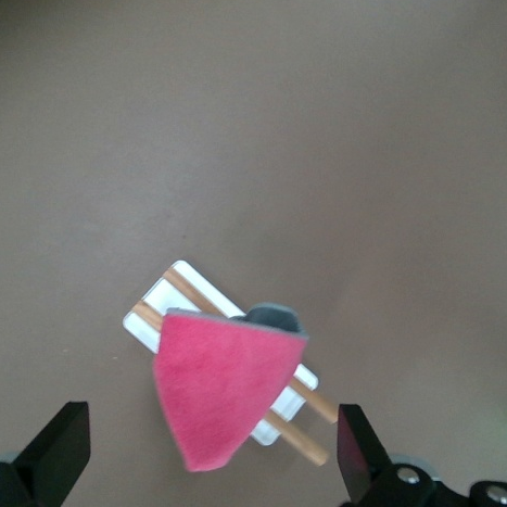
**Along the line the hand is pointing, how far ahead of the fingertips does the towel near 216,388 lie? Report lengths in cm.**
Roughly 17.3 centimetres.

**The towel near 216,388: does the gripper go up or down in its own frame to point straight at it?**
Down.

